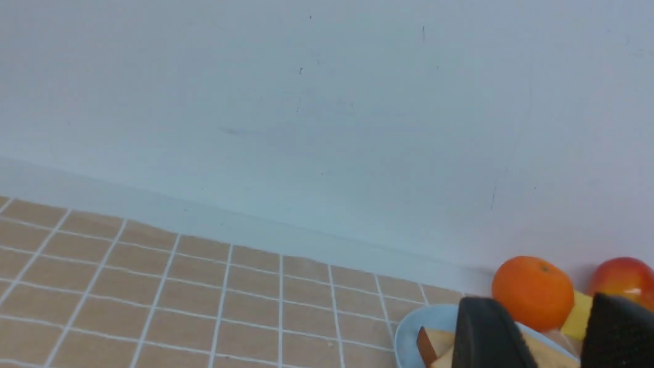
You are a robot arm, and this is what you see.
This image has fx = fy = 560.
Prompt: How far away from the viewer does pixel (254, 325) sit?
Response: 43cm

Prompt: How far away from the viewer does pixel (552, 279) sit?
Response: 53cm

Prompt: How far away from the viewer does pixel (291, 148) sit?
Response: 56cm

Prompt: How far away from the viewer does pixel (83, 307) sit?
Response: 39cm

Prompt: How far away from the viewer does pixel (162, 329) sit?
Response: 39cm

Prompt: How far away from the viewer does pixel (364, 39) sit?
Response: 52cm

